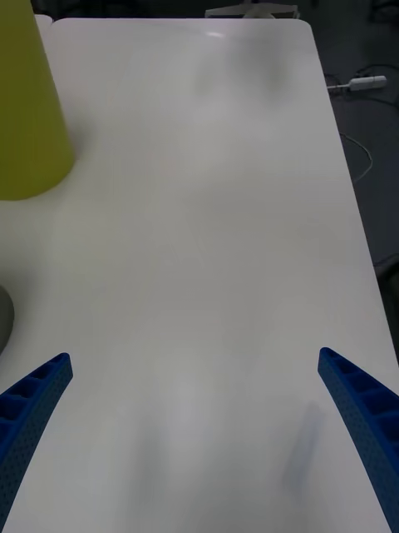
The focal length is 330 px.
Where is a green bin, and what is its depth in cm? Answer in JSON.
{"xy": [29, 108], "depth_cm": 38.8}
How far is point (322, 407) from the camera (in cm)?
32.5
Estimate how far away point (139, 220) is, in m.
0.45
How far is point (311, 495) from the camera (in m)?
0.29
